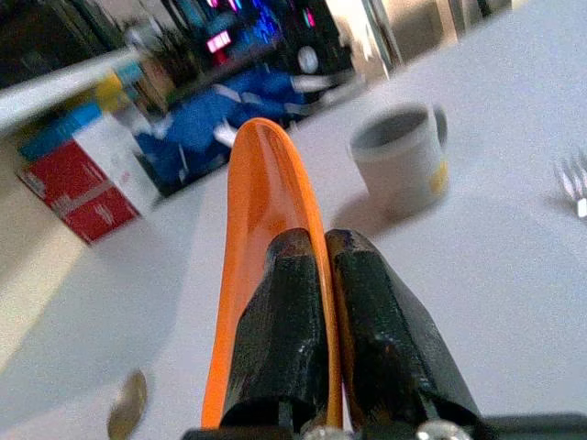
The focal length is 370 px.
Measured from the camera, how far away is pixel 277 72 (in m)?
0.86

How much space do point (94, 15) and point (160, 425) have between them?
3.541 ft

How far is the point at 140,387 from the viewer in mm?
346

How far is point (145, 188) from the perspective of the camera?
0.86 m

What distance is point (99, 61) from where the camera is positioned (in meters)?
0.85

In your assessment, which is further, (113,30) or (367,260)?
(113,30)

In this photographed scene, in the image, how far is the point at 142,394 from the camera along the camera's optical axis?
1.106 feet

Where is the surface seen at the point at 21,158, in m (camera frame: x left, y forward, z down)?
(0.582, 0.783, -0.124)

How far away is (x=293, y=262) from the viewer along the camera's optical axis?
7.3cm

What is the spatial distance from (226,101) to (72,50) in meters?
0.42

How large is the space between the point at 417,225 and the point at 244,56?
825 millimetres

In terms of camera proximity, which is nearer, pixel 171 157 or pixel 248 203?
pixel 248 203

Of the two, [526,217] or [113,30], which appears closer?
[526,217]

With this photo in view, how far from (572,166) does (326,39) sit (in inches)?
31.73

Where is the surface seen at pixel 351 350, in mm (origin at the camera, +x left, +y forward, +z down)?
(-10, 62, 22)

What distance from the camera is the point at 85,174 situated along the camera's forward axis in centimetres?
75.7

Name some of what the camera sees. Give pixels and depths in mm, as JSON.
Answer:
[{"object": "grey cup", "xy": [399, 155], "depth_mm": 306}]

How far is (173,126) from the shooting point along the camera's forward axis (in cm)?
81.4
